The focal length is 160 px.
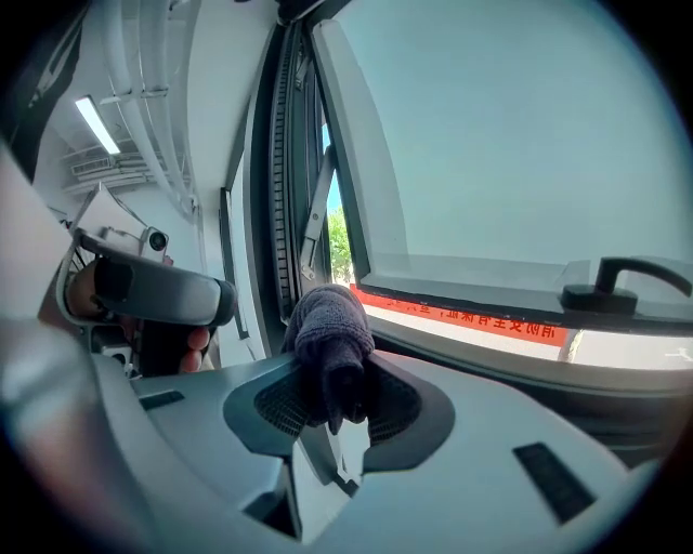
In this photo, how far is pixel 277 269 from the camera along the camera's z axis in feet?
0.791

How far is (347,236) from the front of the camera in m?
0.332

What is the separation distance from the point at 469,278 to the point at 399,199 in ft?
0.583

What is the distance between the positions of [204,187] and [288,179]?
1890mm

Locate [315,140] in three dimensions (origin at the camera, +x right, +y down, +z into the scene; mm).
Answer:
(-62, -289, 298)

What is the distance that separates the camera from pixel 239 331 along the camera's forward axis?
1701mm

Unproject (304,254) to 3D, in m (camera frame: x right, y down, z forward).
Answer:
(-0.069, -0.030, 0.280)

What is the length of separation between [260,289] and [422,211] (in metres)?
0.296

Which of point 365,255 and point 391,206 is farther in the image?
point 365,255

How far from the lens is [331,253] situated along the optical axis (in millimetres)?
358

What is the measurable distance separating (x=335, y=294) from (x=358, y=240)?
0.781ft

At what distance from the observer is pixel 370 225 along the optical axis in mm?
328

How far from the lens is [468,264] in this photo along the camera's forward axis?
21.5cm

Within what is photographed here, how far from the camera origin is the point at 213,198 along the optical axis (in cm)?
163.7

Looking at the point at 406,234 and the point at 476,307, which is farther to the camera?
the point at 406,234

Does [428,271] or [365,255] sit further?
[365,255]

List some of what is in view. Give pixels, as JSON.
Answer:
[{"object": "cloth", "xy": [329, 329]}]

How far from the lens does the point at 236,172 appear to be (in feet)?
3.650
